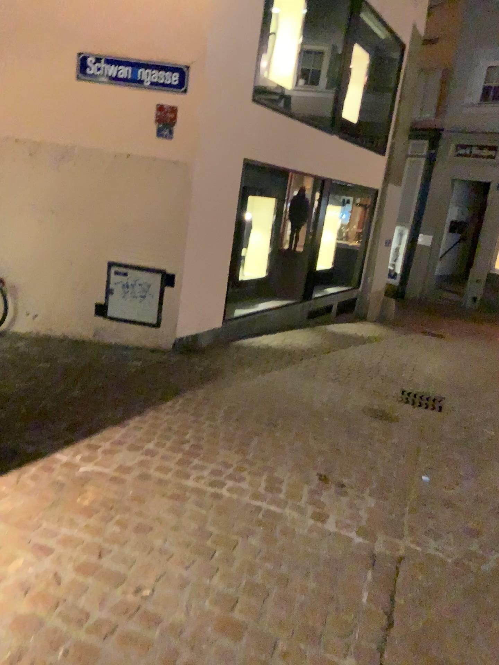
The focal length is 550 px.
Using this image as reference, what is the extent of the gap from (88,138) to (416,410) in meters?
3.60

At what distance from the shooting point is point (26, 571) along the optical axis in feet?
6.40

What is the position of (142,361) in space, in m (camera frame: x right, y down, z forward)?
(-0.92, 0.31, 4.80)

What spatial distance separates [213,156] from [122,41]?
1.16 m

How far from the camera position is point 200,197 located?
4895 millimetres

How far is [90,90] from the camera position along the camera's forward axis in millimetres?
4598

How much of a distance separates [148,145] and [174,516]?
3.32 meters

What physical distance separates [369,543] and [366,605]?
44 cm

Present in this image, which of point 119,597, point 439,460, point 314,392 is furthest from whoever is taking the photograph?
point 314,392

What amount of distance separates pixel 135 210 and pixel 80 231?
0.53 metres

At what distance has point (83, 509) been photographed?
2.43m

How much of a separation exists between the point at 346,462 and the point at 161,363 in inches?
81.0

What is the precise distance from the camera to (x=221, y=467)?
3004mm

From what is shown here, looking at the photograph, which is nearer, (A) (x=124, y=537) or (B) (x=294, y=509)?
(A) (x=124, y=537)

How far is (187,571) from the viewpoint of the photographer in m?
2.07

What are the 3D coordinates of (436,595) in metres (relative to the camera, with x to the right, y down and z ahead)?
(0.73, 1.05, 2.15)

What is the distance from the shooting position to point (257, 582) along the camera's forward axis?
2064 mm

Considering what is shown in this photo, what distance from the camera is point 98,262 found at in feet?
16.4

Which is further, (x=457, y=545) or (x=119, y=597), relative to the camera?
(x=457, y=545)

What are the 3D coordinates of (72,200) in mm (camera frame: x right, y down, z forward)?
(-1539, -1097, 4828)

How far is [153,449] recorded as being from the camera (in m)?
3.14

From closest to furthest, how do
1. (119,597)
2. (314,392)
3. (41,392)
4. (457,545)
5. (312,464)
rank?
(119,597), (457,545), (312,464), (41,392), (314,392)

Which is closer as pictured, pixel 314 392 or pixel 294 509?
pixel 294 509
